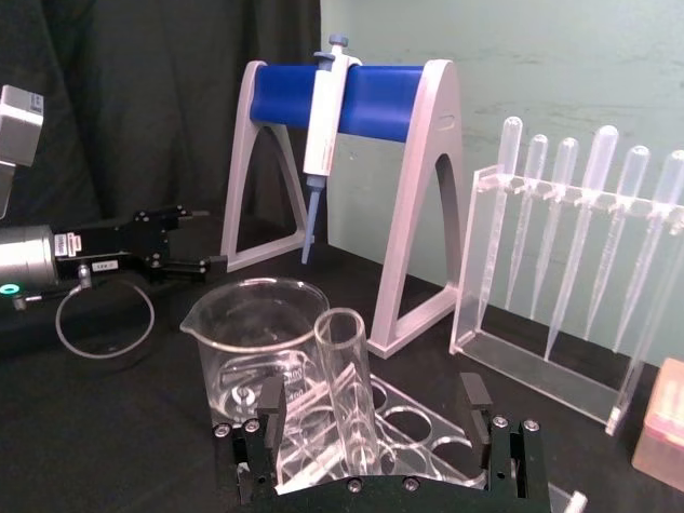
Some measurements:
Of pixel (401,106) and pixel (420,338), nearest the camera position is pixel (401,106).
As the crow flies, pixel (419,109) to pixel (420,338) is 236 mm.
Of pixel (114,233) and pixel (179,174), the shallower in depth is pixel (114,233).
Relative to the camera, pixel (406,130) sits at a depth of 394 mm.
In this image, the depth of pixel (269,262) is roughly 634 mm.
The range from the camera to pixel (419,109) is 372 mm.
